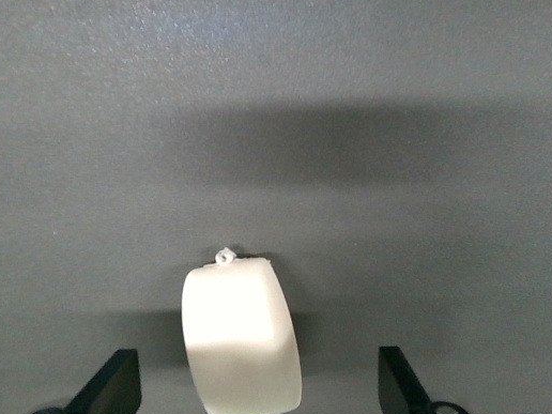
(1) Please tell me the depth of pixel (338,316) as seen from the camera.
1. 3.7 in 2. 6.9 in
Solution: 2. 6.9 in
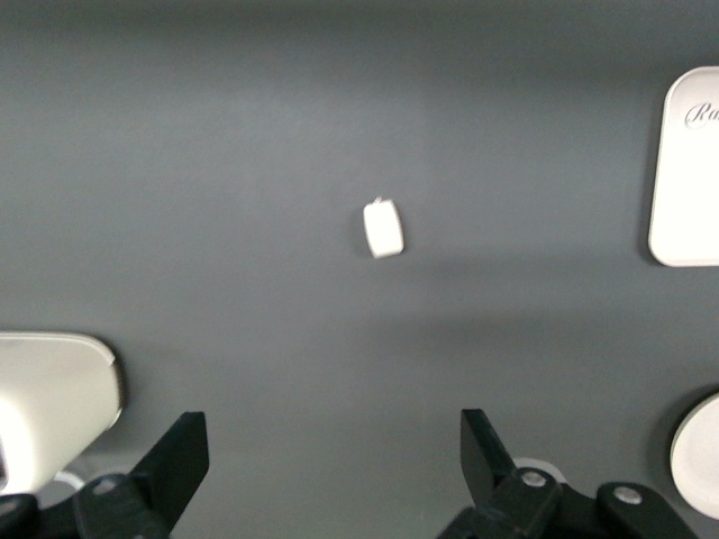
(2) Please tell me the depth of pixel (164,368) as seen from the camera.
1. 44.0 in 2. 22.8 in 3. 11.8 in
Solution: 2. 22.8 in
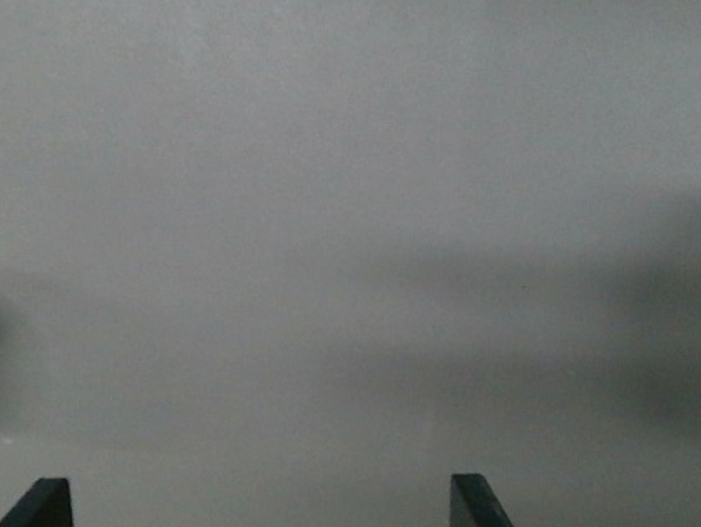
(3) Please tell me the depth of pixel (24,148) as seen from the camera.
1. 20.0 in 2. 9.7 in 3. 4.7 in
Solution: 1. 20.0 in
